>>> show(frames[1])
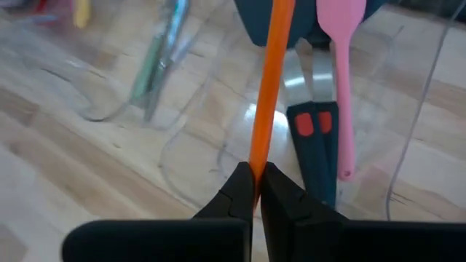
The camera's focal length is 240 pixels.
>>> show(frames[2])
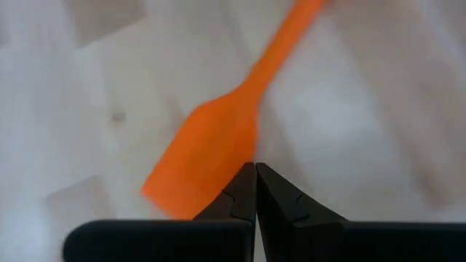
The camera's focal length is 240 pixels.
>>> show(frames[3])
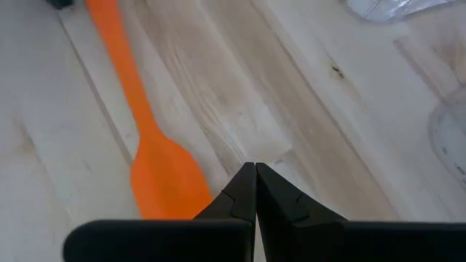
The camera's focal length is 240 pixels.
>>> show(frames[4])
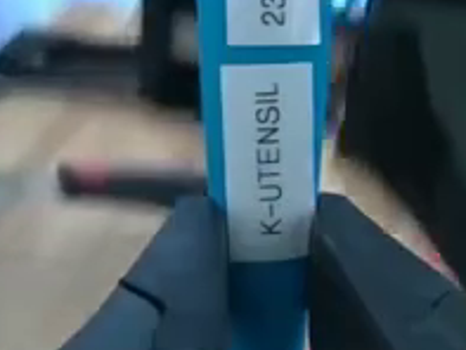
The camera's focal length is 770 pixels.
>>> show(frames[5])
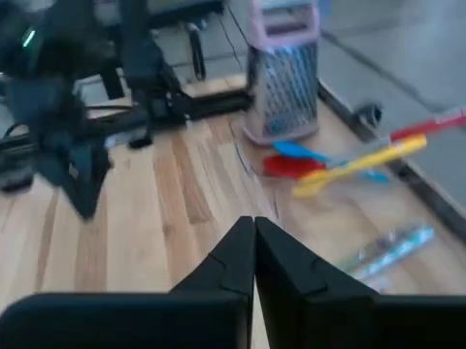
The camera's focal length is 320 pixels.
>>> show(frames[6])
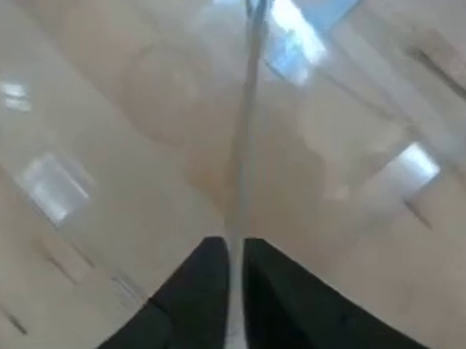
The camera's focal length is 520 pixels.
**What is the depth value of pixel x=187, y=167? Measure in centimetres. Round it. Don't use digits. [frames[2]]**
Twelve centimetres.

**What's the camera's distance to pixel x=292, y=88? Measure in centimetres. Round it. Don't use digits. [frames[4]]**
Ten centimetres.

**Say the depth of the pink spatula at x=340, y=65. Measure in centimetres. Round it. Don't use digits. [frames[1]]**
Twenty-one centimetres.

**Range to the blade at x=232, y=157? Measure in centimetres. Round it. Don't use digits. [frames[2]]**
Eleven centimetres.

